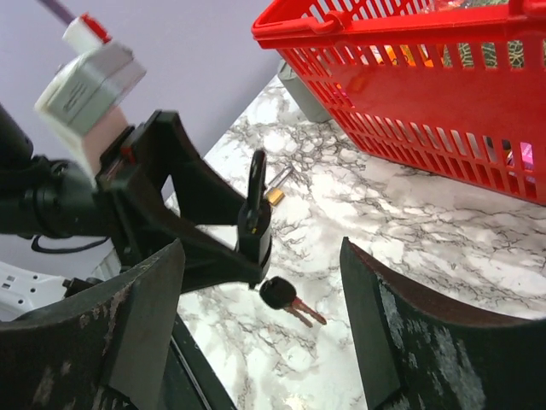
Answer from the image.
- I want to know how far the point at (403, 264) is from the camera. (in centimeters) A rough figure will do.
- 38 cm
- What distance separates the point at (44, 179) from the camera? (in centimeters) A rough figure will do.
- 23 cm
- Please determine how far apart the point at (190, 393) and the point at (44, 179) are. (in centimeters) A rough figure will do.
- 34 cm
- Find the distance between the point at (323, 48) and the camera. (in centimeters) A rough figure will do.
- 31 cm
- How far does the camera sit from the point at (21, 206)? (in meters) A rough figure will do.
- 0.23 m
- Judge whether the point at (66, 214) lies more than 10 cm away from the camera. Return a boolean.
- True
